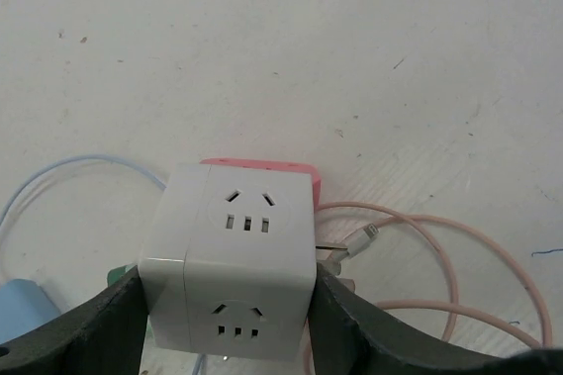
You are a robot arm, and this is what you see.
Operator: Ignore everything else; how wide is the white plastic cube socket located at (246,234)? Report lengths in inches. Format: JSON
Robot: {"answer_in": 2.2}
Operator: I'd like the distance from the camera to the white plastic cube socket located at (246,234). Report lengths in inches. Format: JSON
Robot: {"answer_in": 5.2}
